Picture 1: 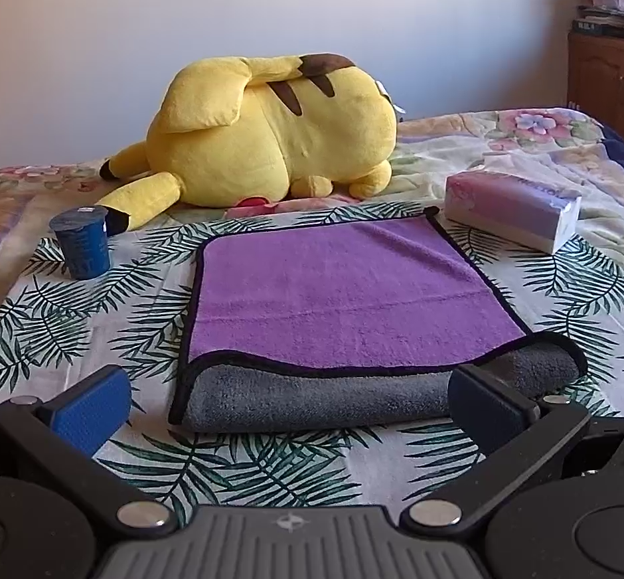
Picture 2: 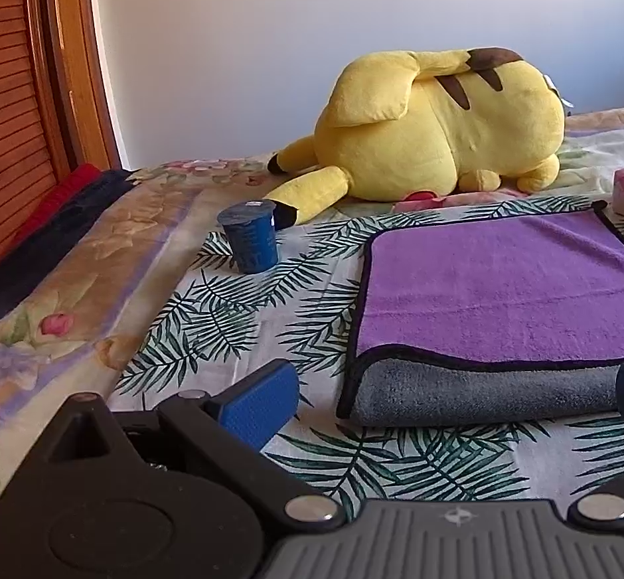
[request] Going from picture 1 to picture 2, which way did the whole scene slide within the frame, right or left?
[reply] right
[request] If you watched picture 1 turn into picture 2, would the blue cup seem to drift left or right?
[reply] right
